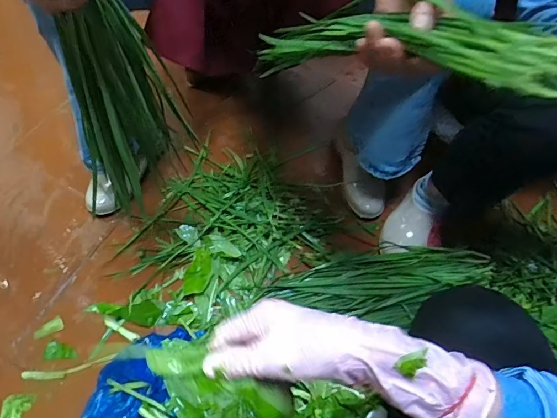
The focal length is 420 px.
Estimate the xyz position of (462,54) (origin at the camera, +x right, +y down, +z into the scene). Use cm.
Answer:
(13.9, -11.8, 33.0)

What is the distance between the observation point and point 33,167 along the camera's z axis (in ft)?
2.748

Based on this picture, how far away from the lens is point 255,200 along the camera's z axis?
2.805ft

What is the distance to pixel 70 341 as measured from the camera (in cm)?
68.5

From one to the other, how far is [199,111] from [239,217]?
10.57 inches

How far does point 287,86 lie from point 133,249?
0.559 m

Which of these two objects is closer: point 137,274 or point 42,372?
point 42,372

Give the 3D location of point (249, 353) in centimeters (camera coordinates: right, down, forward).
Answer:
(-2.1, 10.5, 30.7)

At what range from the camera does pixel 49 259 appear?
2.475 feet

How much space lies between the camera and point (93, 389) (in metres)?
0.646

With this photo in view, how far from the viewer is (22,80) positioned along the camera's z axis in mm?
967

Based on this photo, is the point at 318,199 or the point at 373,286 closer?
the point at 373,286

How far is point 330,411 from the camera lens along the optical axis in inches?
23.78

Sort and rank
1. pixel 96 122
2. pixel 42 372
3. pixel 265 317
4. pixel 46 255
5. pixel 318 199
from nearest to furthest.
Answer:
pixel 265 317, pixel 96 122, pixel 42 372, pixel 46 255, pixel 318 199

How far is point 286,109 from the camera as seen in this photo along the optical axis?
1.081m

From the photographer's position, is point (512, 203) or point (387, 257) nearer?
point (387, 257)

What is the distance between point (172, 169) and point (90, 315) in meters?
0.328

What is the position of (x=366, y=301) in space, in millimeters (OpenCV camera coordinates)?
(153, 161, 753)

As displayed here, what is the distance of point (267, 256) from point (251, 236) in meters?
0.051

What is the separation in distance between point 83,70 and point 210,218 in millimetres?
456

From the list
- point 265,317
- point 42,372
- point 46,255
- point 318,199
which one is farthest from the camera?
point 318,199

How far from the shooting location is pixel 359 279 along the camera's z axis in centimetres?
76.4

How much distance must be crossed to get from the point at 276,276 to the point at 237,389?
0.472m
